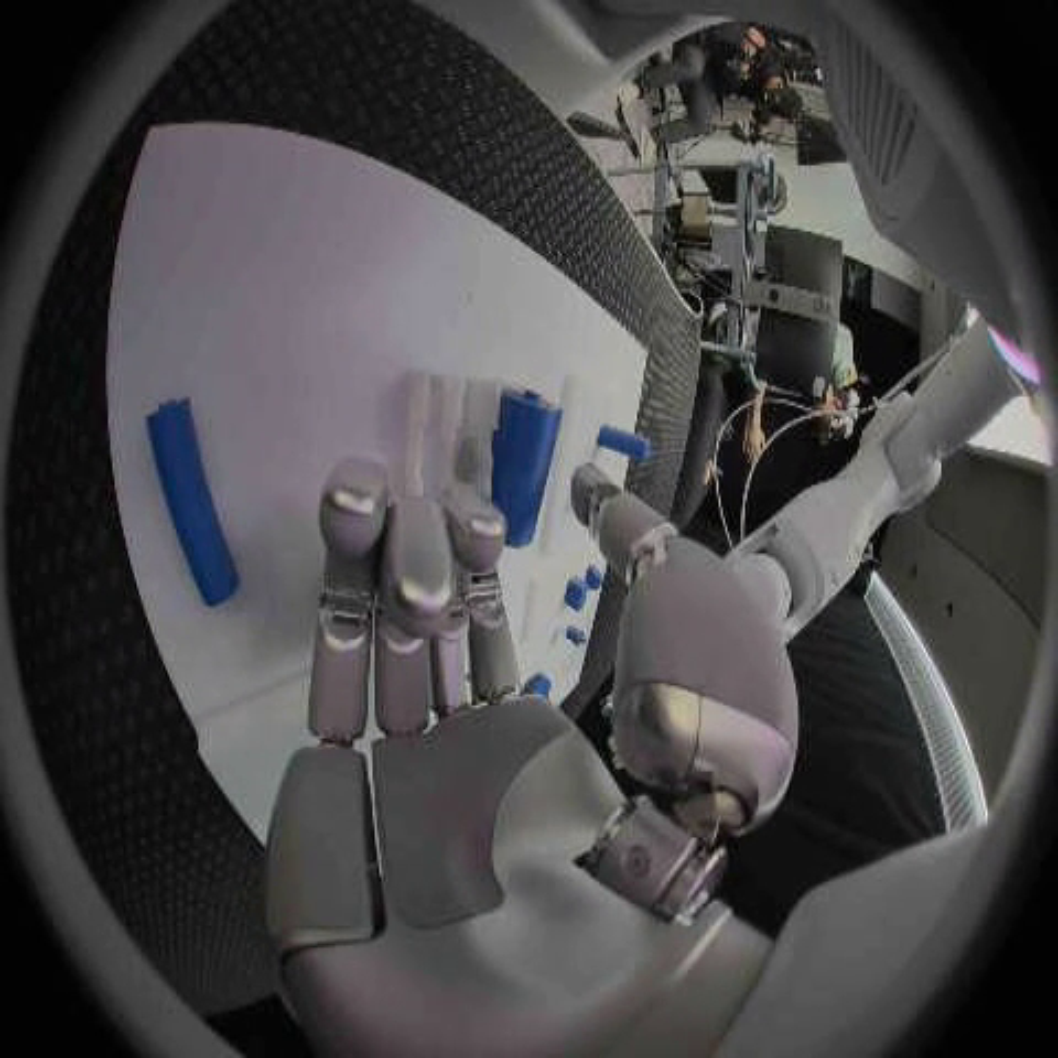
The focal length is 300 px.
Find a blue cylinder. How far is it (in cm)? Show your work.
Position in the image: (523, 461)
Edge pixels: (494, 463), (550, 475)
Size in the image = √((550 − 494)² + (475 − 463)²) = 57 px
Physical size ≈ 2.8 cm
Depth = focal length × physical size ÷ size in the image = 300 × 2.8 ÷ 57 = 14.7 cm
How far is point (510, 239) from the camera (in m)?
0.130
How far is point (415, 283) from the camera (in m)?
0.103
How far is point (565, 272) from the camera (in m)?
0.168
